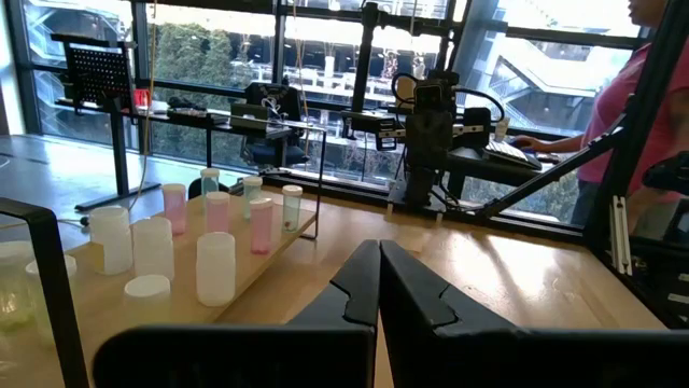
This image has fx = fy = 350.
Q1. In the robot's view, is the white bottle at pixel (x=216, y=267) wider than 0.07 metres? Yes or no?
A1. no

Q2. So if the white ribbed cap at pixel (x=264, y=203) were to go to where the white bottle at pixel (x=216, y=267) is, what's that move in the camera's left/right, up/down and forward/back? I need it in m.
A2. left: 0.022, down: 0.057, back: 0.089

